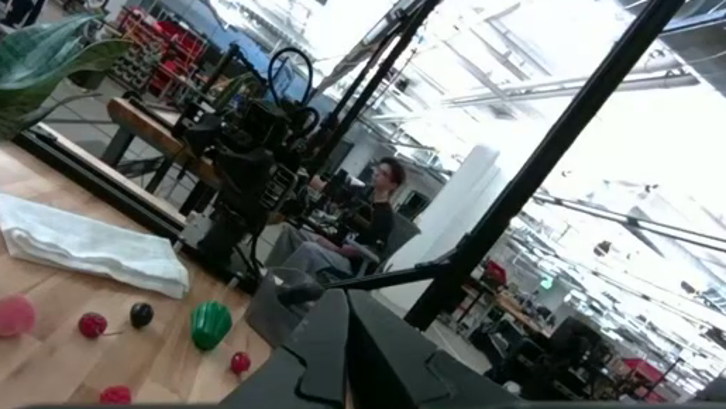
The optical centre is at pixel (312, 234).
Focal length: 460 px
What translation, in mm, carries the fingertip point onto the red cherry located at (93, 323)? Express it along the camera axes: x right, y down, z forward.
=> (-213, 65, 314)
